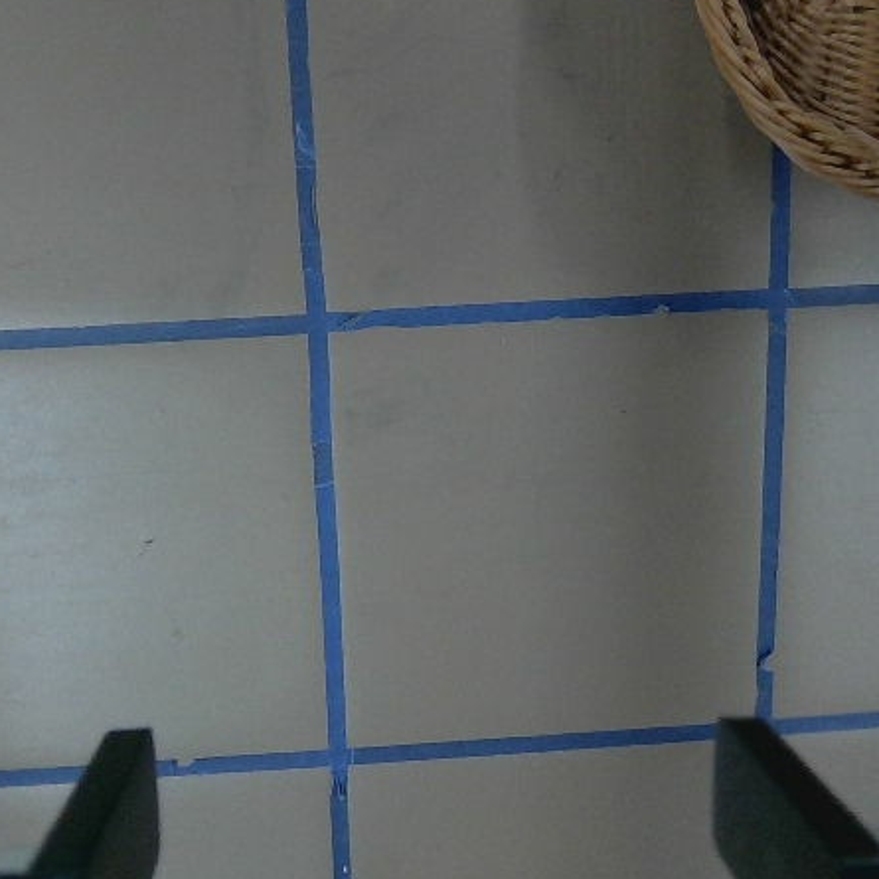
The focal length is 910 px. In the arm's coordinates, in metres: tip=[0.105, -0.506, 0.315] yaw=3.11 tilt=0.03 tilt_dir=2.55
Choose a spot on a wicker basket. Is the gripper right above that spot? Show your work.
Wicker basket: pixel (852, 42)
Where the gripper would land: (369, 457)
Error right in the picture ≈ 0.234 m
Error up in the picture ≈ 0.200 m
Picture right, in the arm's axes = (cos(yaw), sin(yaw)) = (cos(3.11), sin(3.11)) = (-1.000, 0.032)
Picture up, in the arm's axes = (-sin(yaw), cos(yaw)) = (-0.032, -1.000)
Move = error right * picture right + error up * picture up = 0.234 * (-1.000, 0.032) + 0.200 * (-0.032, -1.000) = (-0.240, -0.193) m
Goal = tip + move = (0.105, -0.506) + (-0.240, -0.193) = (-0.135, -0.699) m
Distance to move = sqrt((-0.240)^2 + (-0.193)^2) = 0.308 m
Lined up (within 0.02 m)? 0.308 >= 0.02, so no
